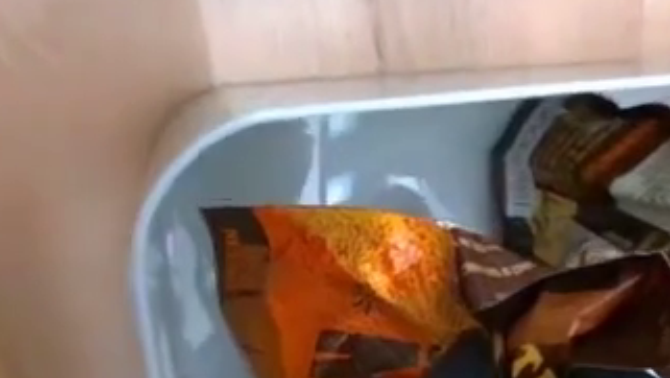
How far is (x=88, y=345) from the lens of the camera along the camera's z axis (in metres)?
0.19

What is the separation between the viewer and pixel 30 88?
17.4cm

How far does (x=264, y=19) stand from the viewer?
18.5 centimetres

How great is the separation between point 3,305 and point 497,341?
13.6 cm

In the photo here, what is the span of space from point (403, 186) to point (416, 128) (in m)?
0.02

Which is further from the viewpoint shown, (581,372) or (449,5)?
(449,5)

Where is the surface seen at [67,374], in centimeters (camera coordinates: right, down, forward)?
(-7.0, 5.0, 19.2)

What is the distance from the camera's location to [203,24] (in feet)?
0.59

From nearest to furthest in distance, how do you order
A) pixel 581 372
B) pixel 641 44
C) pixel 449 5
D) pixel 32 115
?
pixel 581 372 < pixel 32 115 < pixel 449 5 < pixel 641 44

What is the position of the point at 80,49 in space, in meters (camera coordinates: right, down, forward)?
(-0.058, -0.032, 0.175)

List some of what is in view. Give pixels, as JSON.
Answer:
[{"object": "clear tray", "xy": [195, 159]}, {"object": "orange-brown sachet", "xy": [362, 318]}]

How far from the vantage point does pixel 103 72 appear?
0.18 meters

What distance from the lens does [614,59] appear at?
22.2 centimetres

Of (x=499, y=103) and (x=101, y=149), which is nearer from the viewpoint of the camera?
(x=101, y=149)

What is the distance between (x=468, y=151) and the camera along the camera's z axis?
21.1 centimetres

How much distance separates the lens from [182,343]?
0.650 feet

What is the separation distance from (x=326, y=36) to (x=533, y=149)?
0.07 meters
